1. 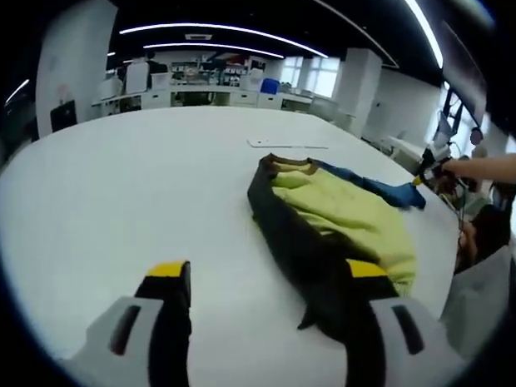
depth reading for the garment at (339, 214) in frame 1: 0.261 m
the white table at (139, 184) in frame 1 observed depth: 0.264 m
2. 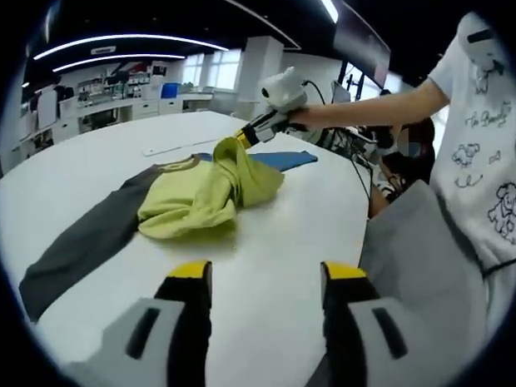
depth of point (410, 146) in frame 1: 1.839 m
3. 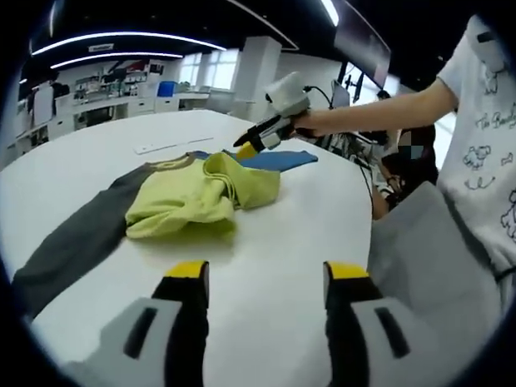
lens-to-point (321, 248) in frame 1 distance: 0.178 m
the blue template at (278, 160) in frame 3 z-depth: 0.531 m
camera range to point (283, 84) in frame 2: 0.264 m
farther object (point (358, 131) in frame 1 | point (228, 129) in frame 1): Point (358, 131) in frame 1
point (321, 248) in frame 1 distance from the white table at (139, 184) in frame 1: 0.306 m
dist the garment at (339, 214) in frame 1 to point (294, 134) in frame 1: 0.462 m
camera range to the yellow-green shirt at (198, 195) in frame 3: 0.278 m
